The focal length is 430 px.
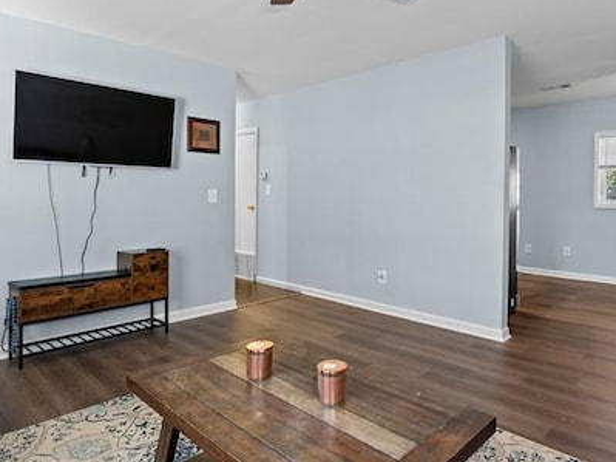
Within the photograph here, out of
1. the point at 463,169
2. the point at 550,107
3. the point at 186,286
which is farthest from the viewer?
the point at 550,107

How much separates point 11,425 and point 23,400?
31 cm

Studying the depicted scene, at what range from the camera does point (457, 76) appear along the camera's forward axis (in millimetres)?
3666

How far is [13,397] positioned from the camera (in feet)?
9.65

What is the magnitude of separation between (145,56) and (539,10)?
3353mm

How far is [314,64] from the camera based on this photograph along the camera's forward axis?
4347 mm

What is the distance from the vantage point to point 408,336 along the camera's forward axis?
12.3 ft

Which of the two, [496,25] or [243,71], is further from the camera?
[243,71]

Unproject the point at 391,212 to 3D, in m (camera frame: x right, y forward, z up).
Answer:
(0.87, 4.38, 0.20)

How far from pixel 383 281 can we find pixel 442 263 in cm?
76

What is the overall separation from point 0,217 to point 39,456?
200 cm

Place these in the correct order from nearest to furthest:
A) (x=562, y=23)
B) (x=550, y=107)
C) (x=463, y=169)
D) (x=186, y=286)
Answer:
(x=562, y=23) → (x=463, y=169) → (x=186, y=286) → (x=550, y=107)

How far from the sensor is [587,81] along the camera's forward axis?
452 cm

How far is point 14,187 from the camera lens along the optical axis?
3.61 m

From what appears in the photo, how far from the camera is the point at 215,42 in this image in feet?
12.6

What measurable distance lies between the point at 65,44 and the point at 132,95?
0.58m

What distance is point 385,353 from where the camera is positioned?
338 centimetres

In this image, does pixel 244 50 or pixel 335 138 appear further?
pixel 335 138

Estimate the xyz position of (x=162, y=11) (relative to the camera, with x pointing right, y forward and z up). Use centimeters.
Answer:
(-103, 324, 160)

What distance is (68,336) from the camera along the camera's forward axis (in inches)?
152

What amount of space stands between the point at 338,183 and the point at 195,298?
1.91 metres

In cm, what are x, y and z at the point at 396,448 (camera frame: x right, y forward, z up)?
(27, 133, -65)

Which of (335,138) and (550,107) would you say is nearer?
(335,138)
